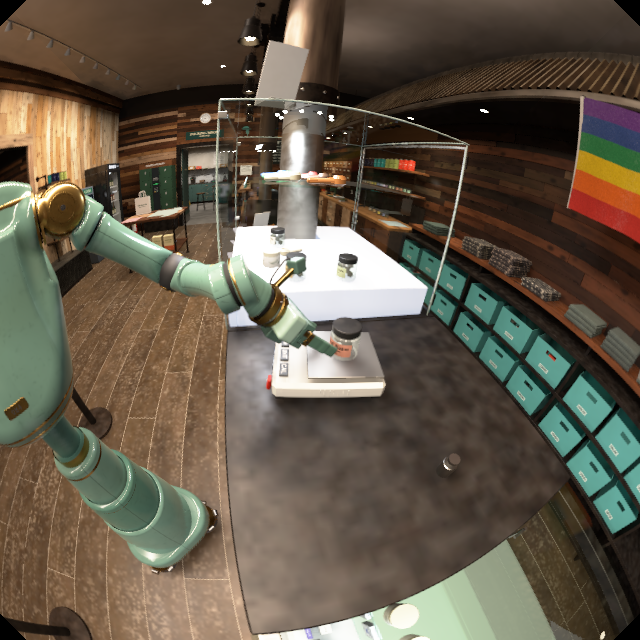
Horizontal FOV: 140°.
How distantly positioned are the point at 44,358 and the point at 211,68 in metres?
6.216

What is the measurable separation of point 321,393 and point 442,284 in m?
2.131

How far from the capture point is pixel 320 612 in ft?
0.594

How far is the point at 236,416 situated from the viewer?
17.76 inches

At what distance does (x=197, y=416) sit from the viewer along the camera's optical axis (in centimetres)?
159.8

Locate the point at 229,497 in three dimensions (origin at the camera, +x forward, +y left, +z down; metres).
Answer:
(0.318, 0.137, 0.270)

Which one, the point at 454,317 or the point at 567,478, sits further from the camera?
the point at 454,317

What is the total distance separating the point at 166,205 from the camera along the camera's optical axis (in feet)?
17.609

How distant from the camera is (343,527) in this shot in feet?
0.969

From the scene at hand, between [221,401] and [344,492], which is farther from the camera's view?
[221,401]

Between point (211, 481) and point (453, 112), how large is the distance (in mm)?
3465

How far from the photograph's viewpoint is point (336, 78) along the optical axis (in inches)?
29.30

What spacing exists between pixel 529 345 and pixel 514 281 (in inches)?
18.42

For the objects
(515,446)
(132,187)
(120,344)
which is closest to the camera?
(515,446)

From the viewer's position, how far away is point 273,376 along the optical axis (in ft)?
1.629

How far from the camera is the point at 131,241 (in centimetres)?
42.4

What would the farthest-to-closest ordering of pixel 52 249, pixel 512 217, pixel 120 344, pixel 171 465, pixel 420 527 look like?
1. pixel 52 249
2. pixel 120 344
3. pixel 512 217
4. pixel 171 465
5. pixel 420 527

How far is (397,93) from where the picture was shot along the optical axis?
260.7 centimetres

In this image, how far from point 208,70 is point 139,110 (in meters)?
2.386

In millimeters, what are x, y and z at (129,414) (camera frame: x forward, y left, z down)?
(1478, 1397, 693)

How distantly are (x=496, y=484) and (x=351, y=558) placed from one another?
0.968 ft

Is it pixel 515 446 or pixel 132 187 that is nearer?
pixel 515 446

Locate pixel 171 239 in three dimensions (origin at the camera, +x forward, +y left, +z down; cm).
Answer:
(350.9, 232.2, -125.9)
